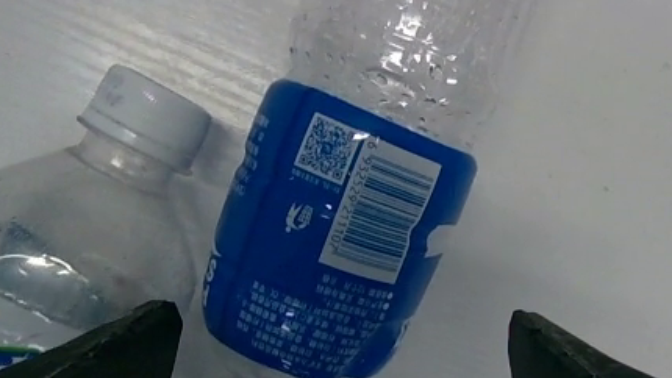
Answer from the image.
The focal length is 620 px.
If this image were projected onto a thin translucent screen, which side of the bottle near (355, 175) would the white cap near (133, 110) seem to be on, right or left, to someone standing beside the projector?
left

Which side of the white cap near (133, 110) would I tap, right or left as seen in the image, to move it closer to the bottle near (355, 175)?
left

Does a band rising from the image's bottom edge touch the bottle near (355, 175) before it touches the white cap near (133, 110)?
yes

